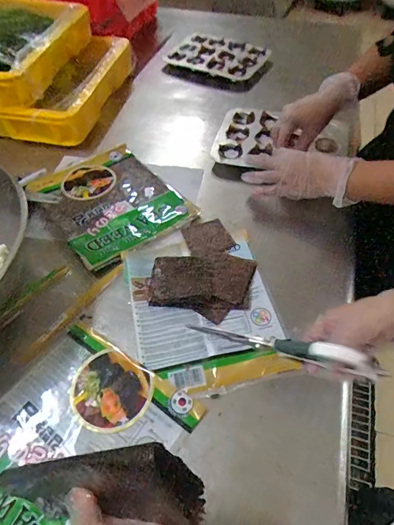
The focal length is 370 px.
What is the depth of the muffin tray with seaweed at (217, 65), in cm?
95.0
